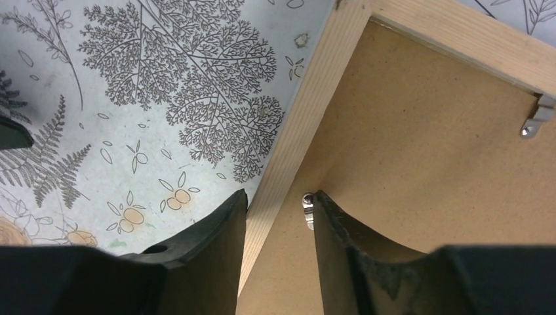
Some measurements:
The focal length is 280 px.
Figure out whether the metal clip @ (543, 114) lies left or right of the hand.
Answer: Right.
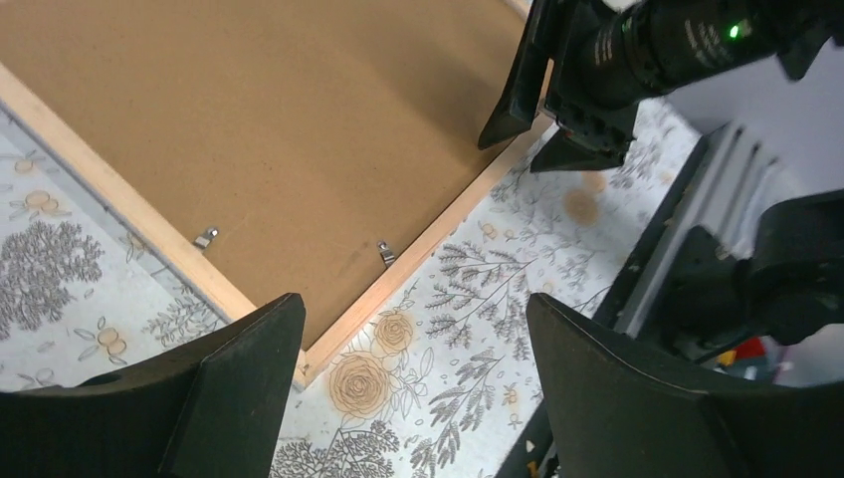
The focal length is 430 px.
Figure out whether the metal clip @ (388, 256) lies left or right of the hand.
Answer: Left.
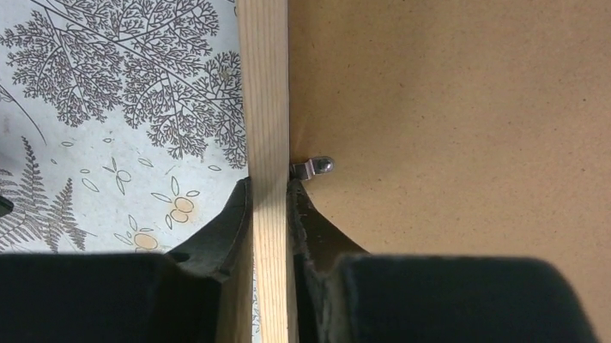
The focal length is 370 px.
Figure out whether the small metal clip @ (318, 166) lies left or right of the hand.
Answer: Right.
